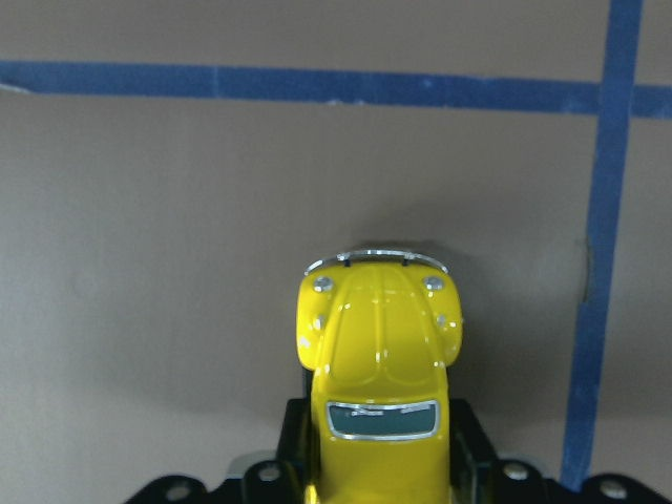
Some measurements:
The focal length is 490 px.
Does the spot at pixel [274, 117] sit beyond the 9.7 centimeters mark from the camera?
yep

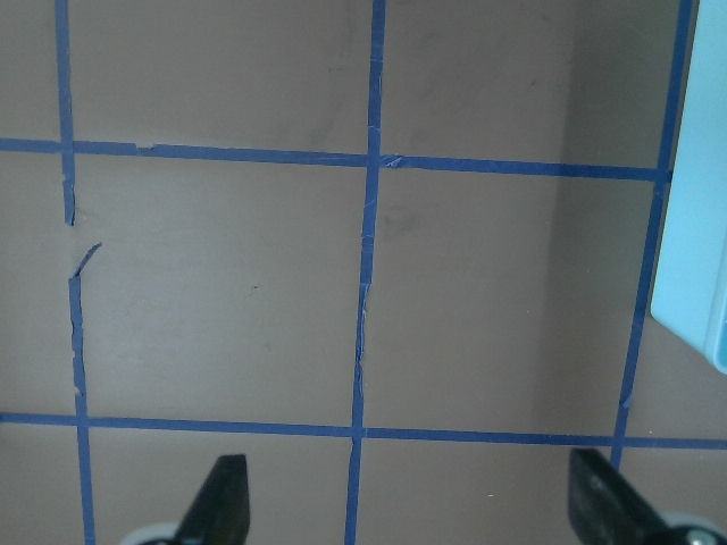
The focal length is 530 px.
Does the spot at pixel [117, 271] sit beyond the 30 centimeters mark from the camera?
yep

